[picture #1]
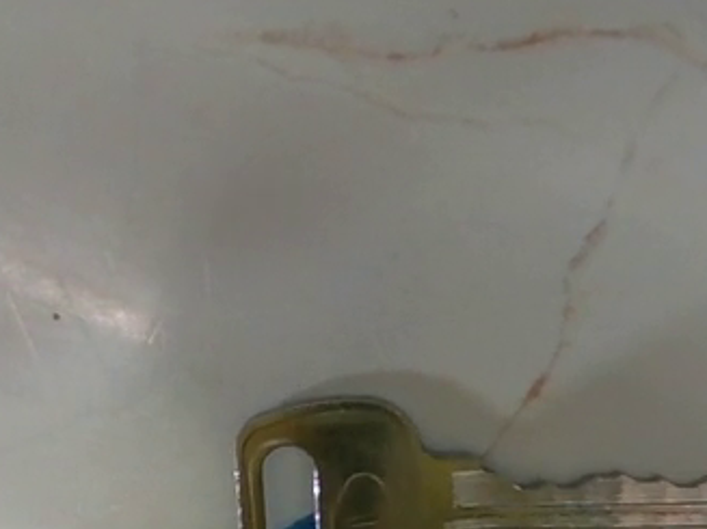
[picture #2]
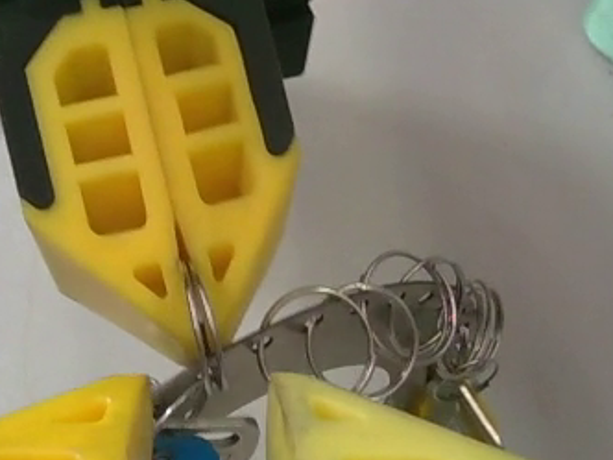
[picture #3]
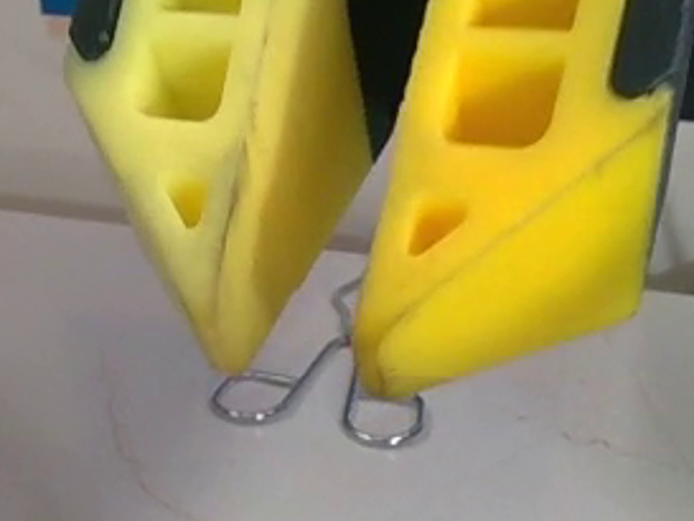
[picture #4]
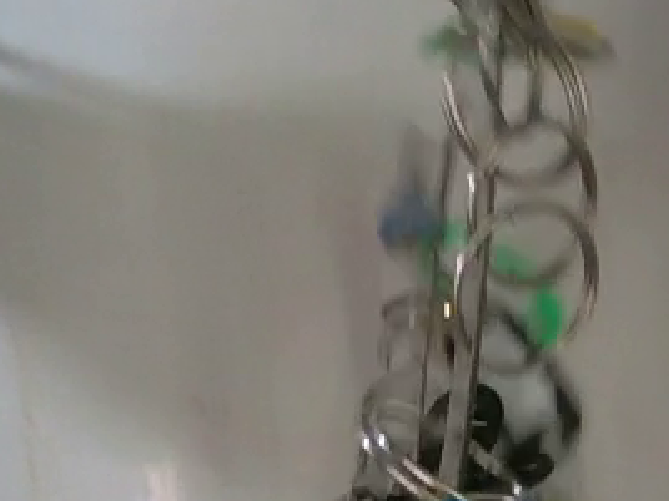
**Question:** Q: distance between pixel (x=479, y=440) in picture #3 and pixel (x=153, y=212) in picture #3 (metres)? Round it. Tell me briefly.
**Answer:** Close to 0.39 meters.

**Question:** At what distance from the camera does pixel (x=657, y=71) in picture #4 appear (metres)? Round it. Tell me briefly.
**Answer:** 0.30 meters.

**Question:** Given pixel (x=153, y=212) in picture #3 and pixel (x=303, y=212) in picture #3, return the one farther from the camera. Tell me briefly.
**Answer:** The farther one is pixel (x=303, y=212) in picture #3.

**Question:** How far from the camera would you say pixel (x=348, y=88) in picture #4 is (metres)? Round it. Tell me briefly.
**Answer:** Roughly 0.32 meters.

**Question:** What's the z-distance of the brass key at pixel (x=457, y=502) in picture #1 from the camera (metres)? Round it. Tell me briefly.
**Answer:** Roughly 0.09 meters from the viewpoint.

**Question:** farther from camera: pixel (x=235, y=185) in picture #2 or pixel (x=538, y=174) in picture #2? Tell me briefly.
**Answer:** Pixel (x=538, y=174) in picture #2, I'd say.

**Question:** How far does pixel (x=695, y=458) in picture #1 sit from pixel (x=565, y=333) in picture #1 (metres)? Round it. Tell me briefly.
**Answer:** 0.02 meters or so.

